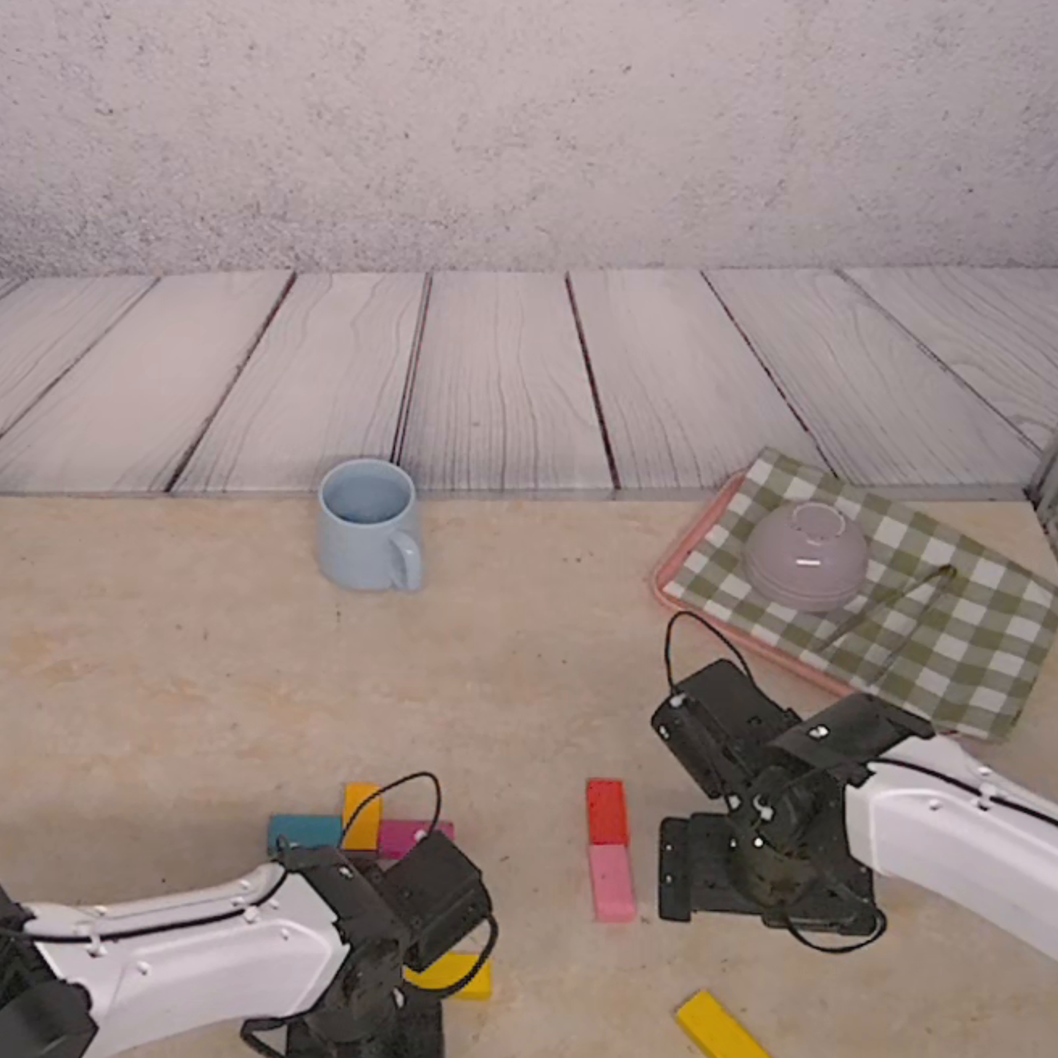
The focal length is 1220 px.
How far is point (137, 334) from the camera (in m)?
1.129
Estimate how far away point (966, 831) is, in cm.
55.5
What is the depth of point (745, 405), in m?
1.200
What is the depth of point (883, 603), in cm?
113.3
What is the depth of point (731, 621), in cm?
111.5
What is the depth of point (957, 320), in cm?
112.2
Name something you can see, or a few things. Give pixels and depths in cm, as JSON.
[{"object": "metal serving tongs", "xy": [949, 571], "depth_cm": 115.5}, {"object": "pink upside-down bowl", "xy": [807, 557], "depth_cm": 112.8}, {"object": "green white checkered cloth", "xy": [933, 592], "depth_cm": 114.7}]
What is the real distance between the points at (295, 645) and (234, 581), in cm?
10.1
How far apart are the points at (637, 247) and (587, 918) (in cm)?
57.1
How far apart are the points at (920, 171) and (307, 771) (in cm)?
71.6
